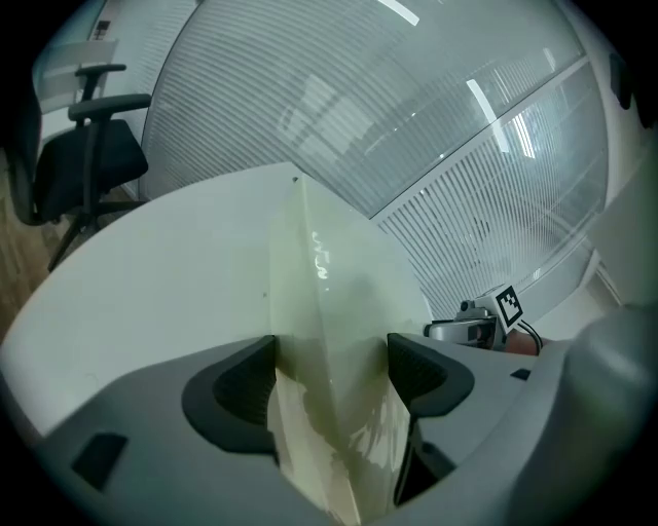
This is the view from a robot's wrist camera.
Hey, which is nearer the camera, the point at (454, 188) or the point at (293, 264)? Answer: the point at (293, 264)
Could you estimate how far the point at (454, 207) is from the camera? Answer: roughly 44.3 cm
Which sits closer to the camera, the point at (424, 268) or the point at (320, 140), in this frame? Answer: the point at (320, 140)
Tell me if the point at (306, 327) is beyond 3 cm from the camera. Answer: yes
